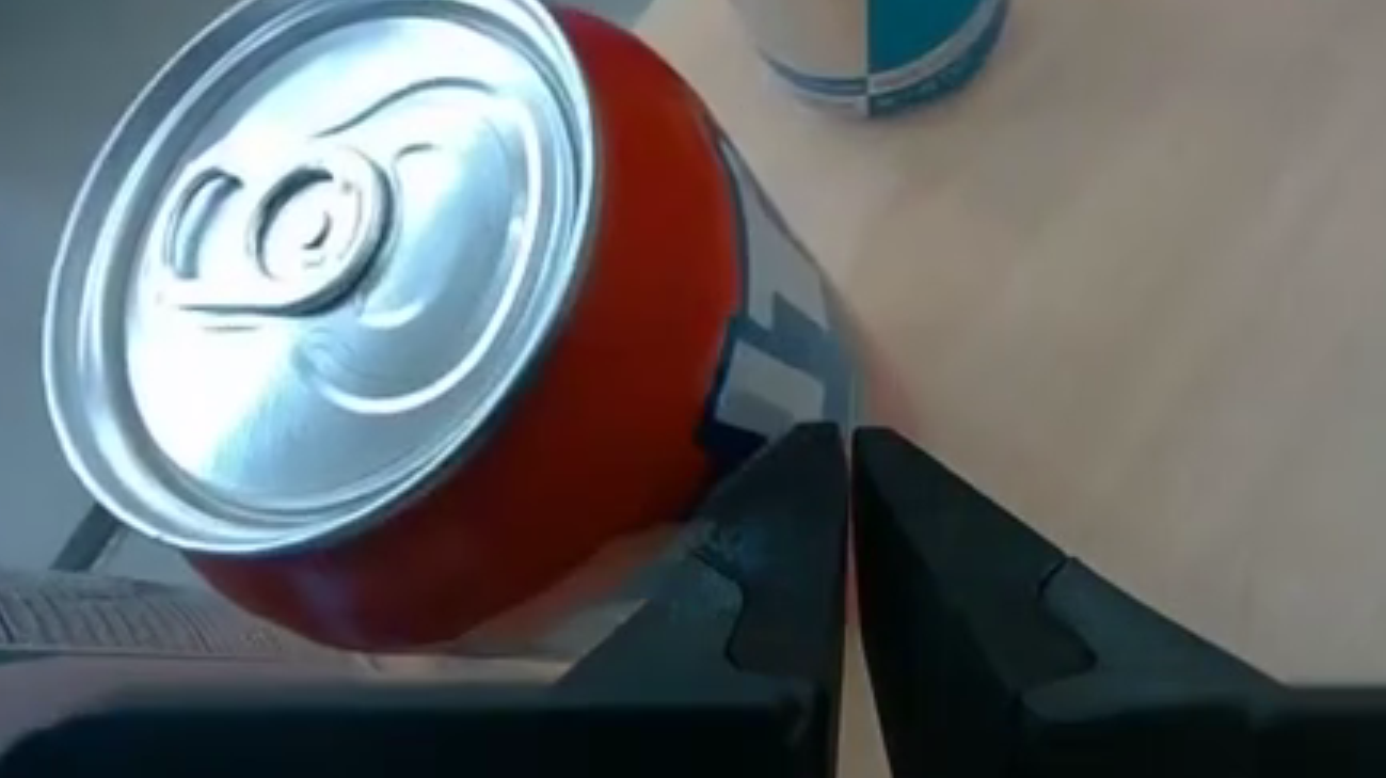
**In the real world, how wide is the orange can? Give it in cm. Leave out the unit.**
7.4

**How far is the orange can from where the picture was taken? Give it in cm. Leave out the unit.**
9.8

